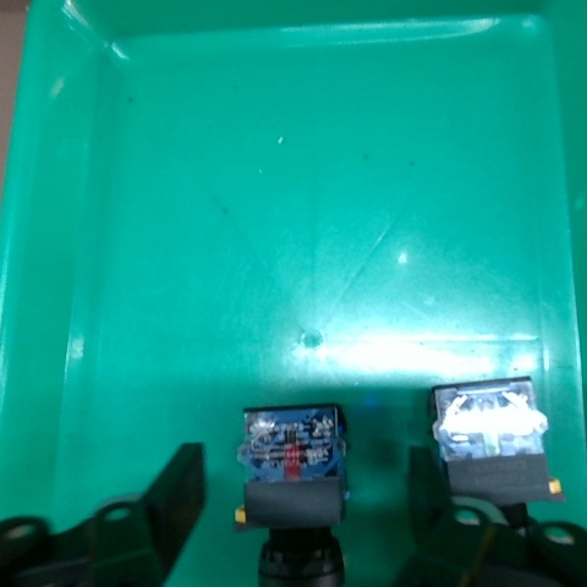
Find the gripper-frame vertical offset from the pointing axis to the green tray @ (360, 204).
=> 9.3 centimeters up.
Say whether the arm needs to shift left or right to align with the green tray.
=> Right.
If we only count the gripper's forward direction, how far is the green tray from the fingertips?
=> 5.1 centimeters.
